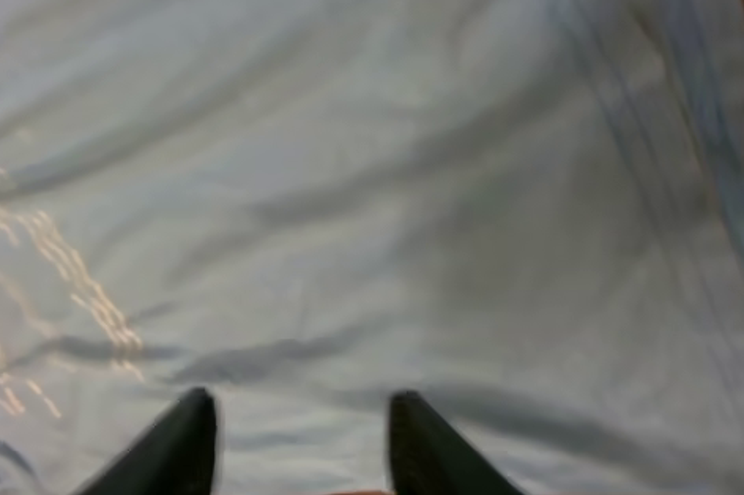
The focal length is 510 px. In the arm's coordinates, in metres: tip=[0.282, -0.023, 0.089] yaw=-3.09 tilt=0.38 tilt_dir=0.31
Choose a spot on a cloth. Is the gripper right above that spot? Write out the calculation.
Cloth: at (303, 177)
Spot straight below the gripper: (408, 194)
Gap right in the image ≈ -0.038 m
Gap up in the image ≈ -0.001 m
Image right, in the arm's axes = (cos(yaw), sin(yaw)) = (cos(-3.09), sin(-3.09)) = (-0.999, -0.052)
Image up, in the arm's axes = (-sin(yaw), cos(yaw)) = (0.052, -0.999)
Move = gap right × image right + gap up × image up = -0.038 × (-0.999, -0.052) + (-0.001) × (0.052, -0.999) = (0.038, 0.003) m
Target = tip + move = (0.282, -0.023) + (0.038, 0.003) = (0.320, -0.020) m
Distance to move = √(0.038² + 0.003²) = 0.038 m
Lined up (within 0.02 m)? 0.038 ≥ 0.02, so no
